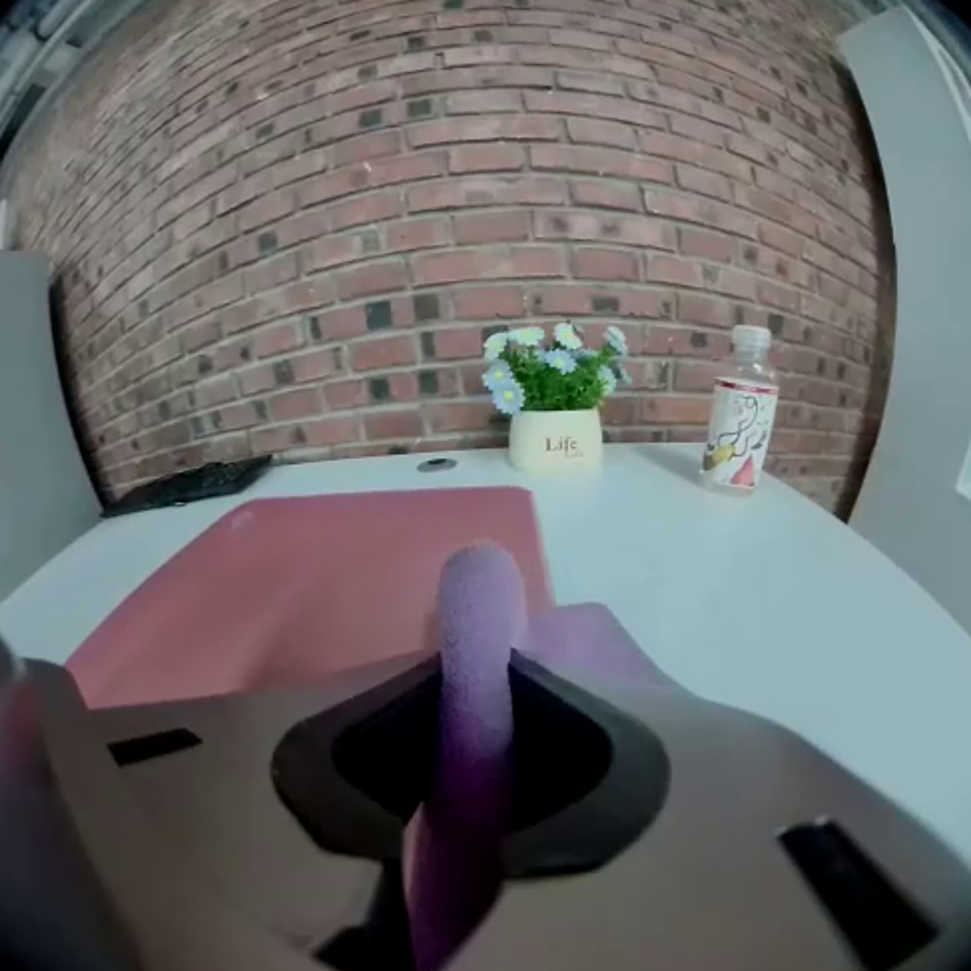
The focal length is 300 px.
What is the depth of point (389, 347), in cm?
43.9
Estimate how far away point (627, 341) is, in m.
0.428
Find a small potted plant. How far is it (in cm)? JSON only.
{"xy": [553, 389], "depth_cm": 32.8}
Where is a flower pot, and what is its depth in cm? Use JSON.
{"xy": [549, 443], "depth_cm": 35.5}
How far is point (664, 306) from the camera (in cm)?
39.7
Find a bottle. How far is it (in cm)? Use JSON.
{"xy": [744, 399], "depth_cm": 23.9}
